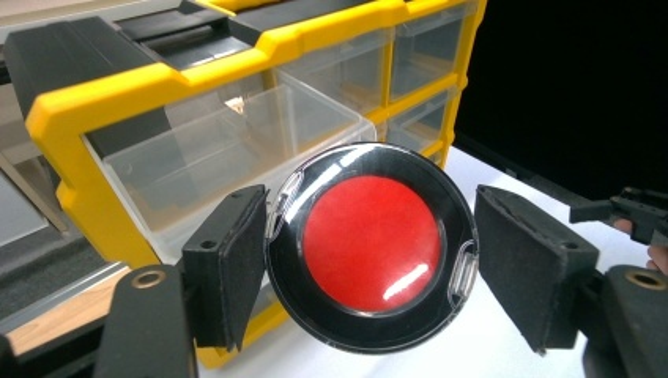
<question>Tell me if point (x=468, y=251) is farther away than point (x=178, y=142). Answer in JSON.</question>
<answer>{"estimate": false}</answer>
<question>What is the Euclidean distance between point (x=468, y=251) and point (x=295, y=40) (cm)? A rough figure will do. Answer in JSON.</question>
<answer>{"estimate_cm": 19}</answer>
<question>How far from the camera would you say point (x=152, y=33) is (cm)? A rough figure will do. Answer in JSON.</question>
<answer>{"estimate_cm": 23}</answer>
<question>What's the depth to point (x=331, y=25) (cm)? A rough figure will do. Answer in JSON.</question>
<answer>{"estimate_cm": 24}</answer>
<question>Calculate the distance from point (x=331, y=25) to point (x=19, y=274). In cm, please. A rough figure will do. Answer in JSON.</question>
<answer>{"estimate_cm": 156}</answer>
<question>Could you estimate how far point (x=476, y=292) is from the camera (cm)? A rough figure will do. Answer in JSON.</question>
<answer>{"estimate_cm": 43}</answer>
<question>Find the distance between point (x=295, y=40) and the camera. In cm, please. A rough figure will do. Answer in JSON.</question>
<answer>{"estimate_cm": 23}</answer>
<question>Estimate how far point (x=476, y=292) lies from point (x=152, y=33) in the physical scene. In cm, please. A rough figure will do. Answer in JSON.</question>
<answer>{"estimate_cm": 43}</answer>
